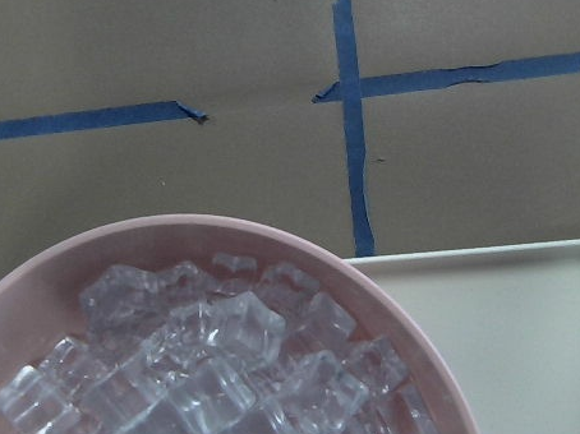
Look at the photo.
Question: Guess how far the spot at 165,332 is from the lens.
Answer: 24.3 cm

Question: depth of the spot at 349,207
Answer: 29.5 cm

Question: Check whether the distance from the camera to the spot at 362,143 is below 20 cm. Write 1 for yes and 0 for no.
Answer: 0

